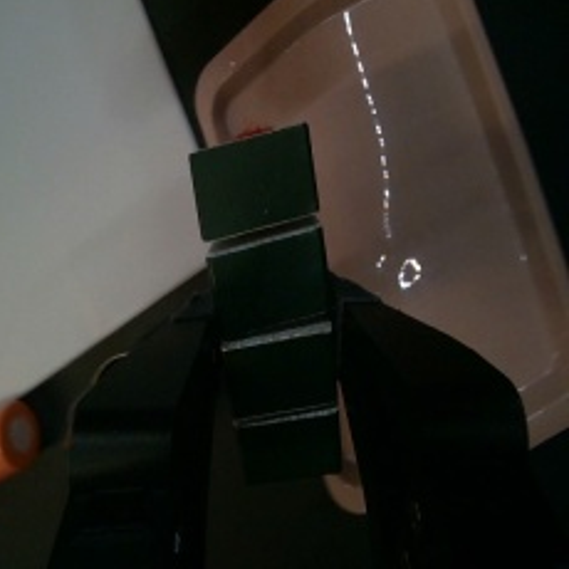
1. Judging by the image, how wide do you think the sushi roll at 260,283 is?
3cm
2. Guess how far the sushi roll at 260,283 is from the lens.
11cm
